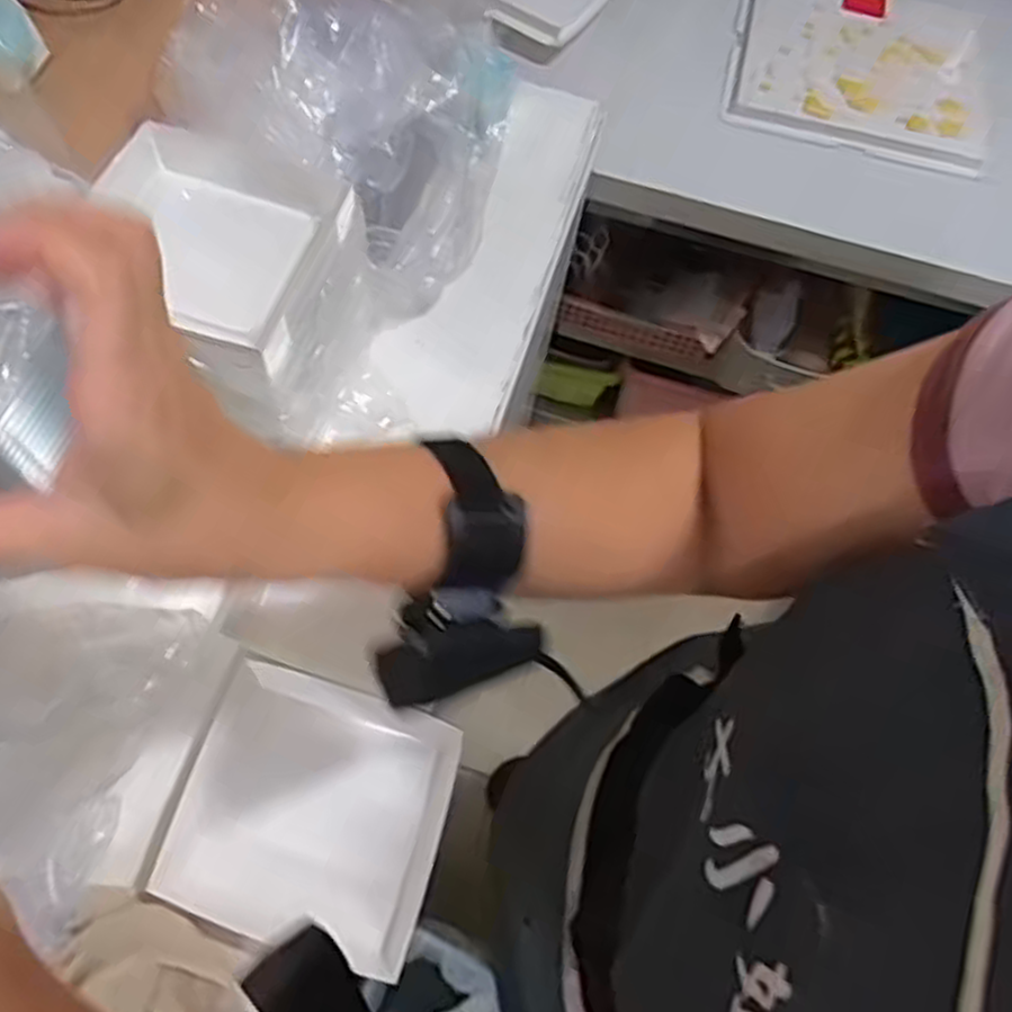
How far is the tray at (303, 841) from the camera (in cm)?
47.2
